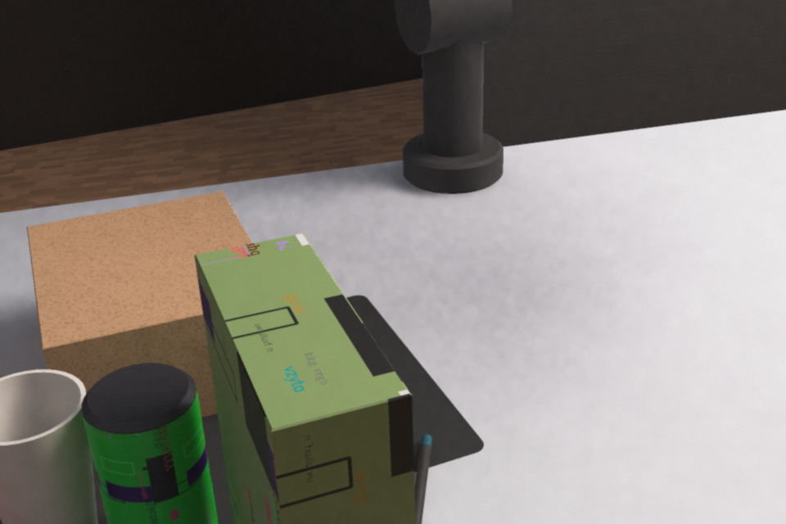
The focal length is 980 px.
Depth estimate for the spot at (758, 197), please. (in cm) Roughly 104.9 cm
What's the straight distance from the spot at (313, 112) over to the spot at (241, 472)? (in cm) Roughly 260.3 cm
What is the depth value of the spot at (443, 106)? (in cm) Roughly 105.7 cm
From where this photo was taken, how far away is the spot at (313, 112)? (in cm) Roughly 305.5 cm
